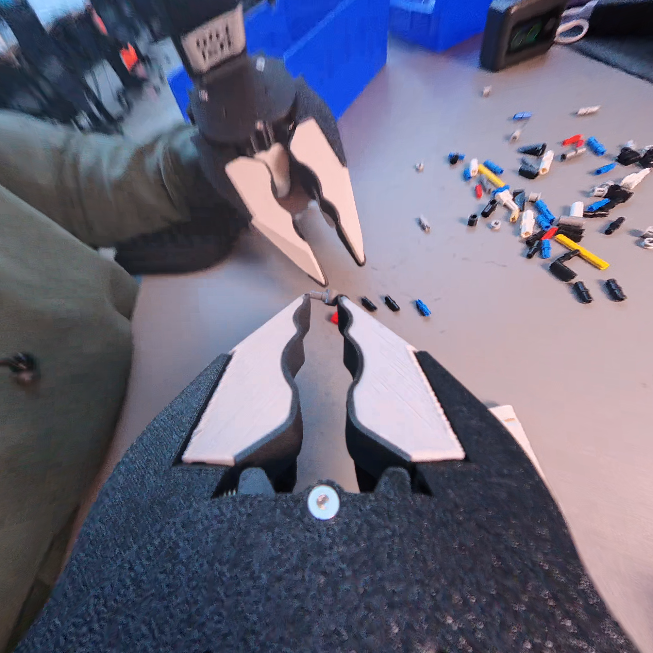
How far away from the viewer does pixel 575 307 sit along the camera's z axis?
0.18 meters

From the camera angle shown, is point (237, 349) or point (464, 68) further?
point (464, 68)

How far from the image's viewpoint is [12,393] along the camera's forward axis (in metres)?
0.18

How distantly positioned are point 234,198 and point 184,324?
149mm

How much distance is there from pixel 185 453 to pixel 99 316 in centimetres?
26.3

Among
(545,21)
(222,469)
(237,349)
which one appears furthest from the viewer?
(545,21)

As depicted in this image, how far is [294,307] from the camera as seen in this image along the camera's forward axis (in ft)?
0.40

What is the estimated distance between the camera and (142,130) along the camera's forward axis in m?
2.91

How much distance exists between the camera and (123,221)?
32.6 centimetres

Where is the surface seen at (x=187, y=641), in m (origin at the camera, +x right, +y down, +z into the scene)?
(-0.019, 0.043, 0.037)

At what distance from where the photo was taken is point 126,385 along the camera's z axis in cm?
25.4

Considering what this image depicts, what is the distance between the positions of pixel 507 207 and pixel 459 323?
5.02 inches

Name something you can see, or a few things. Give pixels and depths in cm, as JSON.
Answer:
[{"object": "small grey connector", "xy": [324, 294], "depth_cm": 15.4}]

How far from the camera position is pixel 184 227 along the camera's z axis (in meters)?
0.33

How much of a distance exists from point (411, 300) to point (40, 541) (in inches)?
11.79

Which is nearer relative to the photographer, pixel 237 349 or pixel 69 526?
pixel 237 349

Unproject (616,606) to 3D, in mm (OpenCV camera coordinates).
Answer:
(122, 118, 116)

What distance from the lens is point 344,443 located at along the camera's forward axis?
17.8 cm
